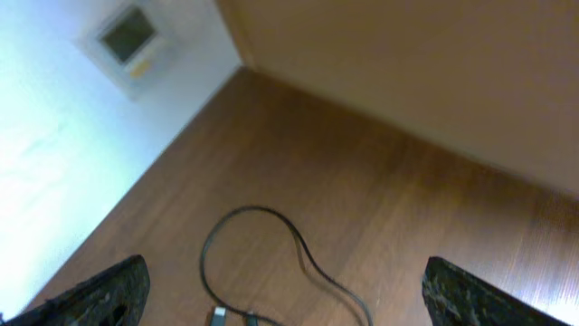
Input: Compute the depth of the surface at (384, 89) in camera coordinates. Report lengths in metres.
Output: Approximately 0.495 m
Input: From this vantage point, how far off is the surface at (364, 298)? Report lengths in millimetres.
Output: Approximately 416 mm
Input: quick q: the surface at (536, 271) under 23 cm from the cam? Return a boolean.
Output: False
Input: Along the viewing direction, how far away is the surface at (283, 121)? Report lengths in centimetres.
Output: Approximately 59.3 cm
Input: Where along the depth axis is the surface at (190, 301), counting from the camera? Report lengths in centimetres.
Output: Approximately 45.9 cm
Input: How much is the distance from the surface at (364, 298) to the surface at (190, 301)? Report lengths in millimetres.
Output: Approximately 266 mm
